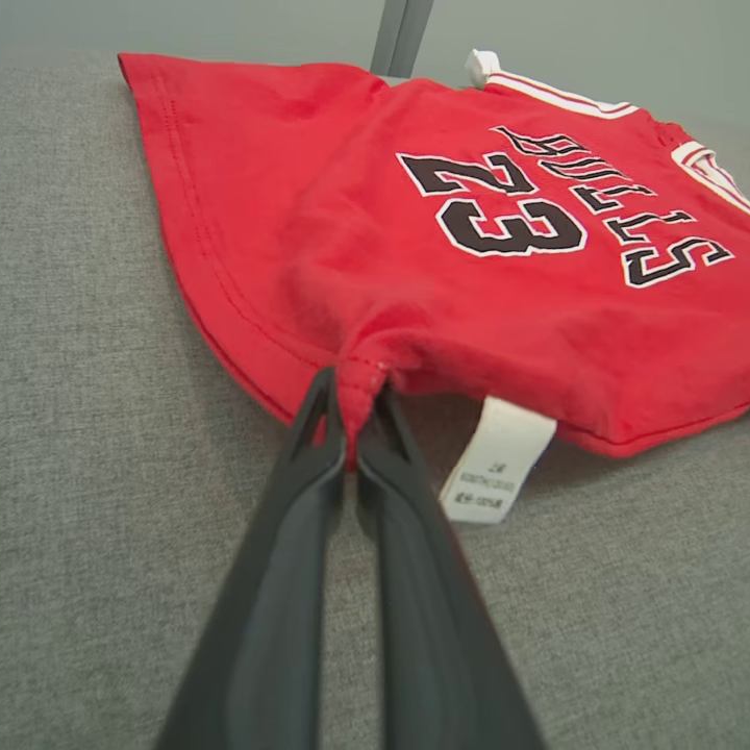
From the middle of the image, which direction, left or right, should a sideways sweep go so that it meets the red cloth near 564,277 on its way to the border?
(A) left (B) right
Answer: (B) right
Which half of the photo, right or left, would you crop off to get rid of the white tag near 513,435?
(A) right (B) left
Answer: (A) right
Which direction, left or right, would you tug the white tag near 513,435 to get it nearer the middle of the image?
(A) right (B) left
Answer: (B) left
